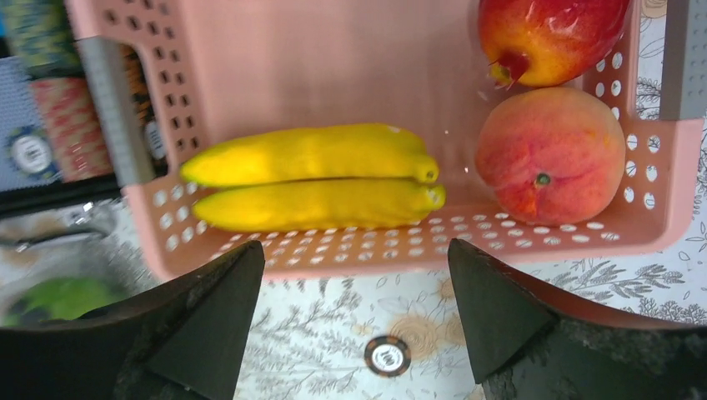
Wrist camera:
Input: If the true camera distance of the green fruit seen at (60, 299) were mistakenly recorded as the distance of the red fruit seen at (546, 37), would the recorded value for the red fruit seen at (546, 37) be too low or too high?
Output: Too high
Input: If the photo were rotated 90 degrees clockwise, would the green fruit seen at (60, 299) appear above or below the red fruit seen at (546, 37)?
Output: Above
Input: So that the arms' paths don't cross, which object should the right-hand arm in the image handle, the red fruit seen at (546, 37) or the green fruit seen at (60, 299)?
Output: The red fruit
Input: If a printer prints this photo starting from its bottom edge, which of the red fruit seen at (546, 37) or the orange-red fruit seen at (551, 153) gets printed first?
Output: The orange-red fruit
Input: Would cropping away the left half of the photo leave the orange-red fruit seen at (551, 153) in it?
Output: Yes
